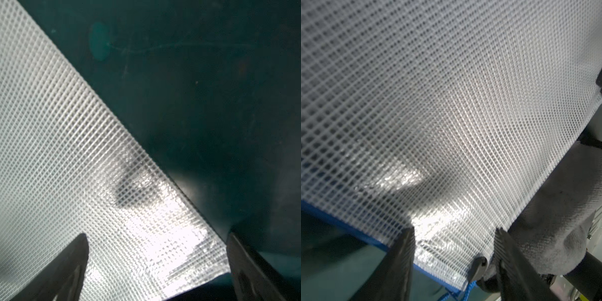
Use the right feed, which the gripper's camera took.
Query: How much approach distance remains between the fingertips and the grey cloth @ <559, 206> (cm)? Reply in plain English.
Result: Only counting the approach direction, the grey cloth @ <559, 206> is forward of the fingertip plane by 5.3 centimeters.
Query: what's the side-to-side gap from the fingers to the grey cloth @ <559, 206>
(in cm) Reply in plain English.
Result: The off-center distance of the grey cloth @ <559, 206> from the gripper centerline is 9.3 centimeters right.
